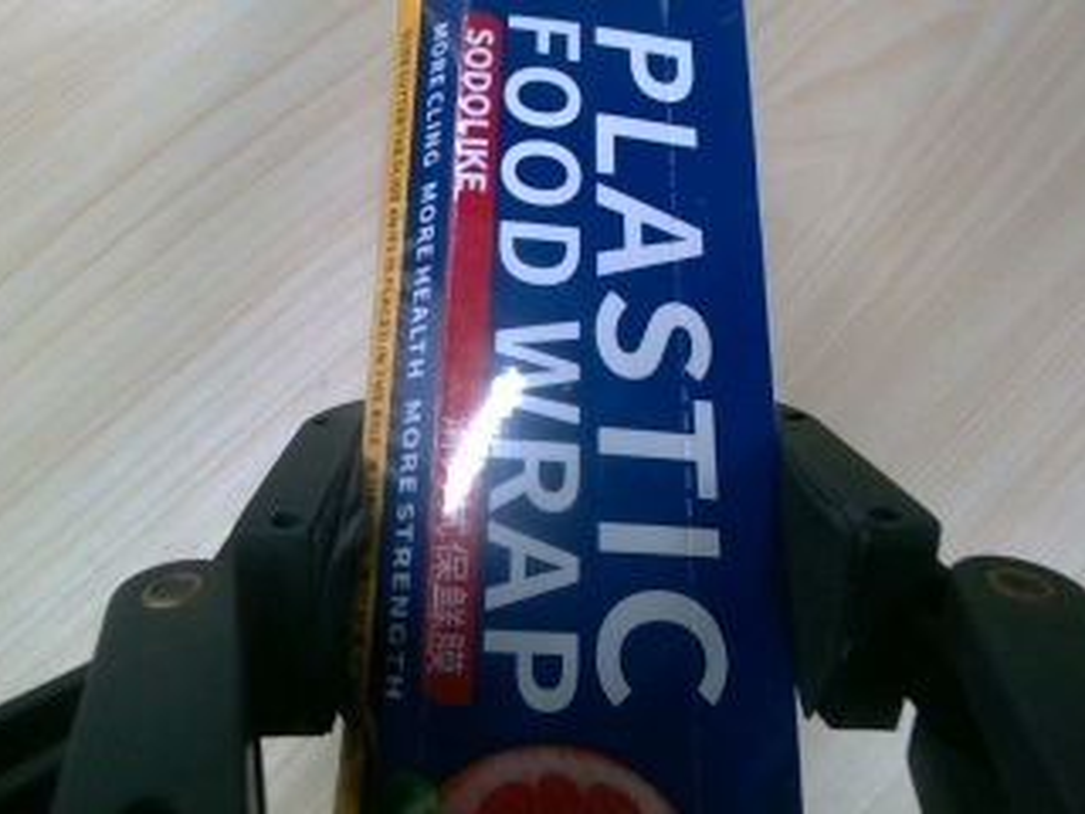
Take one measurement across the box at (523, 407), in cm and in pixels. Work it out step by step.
Real size ~ 4.9 cm
Edge pixels: (367, 407), (771, 407)
Apparent size = 771 - 367 = 404 px
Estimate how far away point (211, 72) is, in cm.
21.1
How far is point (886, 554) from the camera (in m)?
0.069
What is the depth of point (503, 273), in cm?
9.1
